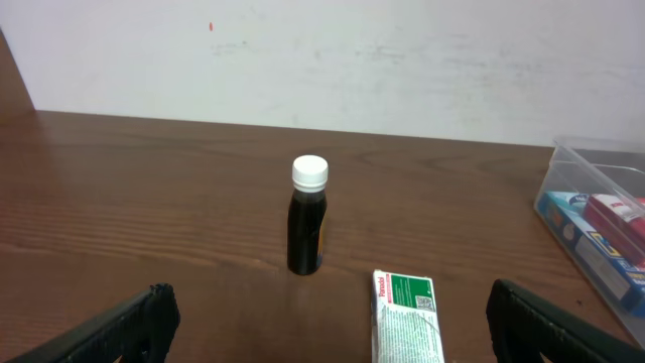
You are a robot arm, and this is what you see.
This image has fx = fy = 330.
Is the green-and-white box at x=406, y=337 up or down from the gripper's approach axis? down
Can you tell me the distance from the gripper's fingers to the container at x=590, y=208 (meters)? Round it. around 0.38m
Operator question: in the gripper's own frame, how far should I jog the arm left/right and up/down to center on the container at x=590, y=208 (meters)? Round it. 0.28m to the right / 0.10m down
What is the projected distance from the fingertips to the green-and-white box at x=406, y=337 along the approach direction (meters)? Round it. around 0.09m
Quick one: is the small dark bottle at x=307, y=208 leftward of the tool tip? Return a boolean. true
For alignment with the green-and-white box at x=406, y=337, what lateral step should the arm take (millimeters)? 59mm to the right
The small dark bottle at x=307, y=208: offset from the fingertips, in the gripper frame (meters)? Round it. 0.01m to the left / 0.07m down / 0.17m forward
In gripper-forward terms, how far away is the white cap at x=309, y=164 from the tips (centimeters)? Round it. around 18cm
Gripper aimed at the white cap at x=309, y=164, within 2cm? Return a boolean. false
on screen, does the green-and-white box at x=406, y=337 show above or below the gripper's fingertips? below
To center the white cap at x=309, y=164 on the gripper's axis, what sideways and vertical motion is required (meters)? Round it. 0.01m to the left / 0.03m down
